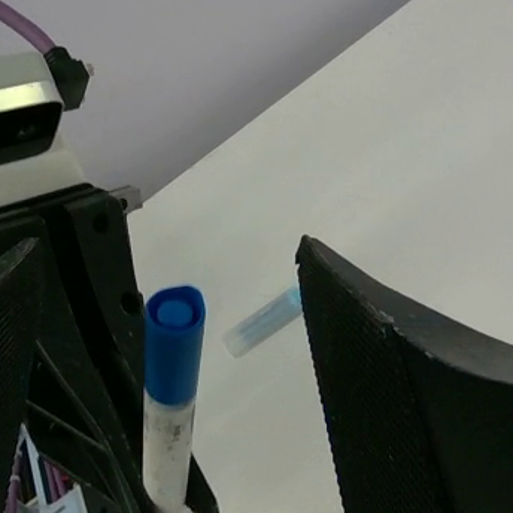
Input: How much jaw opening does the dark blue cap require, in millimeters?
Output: 14 millimetres
